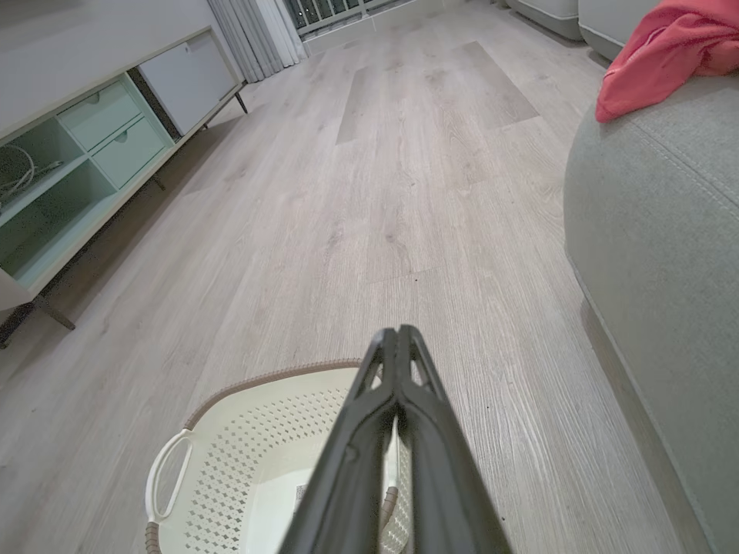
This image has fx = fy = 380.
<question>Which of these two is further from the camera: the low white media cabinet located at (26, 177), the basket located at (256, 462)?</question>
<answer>The low white media cabinet</answer>
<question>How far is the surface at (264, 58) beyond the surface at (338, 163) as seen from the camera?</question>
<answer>202.1 centimeters</answer>
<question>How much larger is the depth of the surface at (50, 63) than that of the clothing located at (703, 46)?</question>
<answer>138.3 centimeters</answer>
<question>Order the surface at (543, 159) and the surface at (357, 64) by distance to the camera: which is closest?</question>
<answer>The surface at (543, 159)</answer>
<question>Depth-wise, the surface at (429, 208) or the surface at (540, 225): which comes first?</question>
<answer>The surface at (540, 225)</answer>
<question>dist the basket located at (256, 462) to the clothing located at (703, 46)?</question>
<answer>72.1 centimeters</answer>
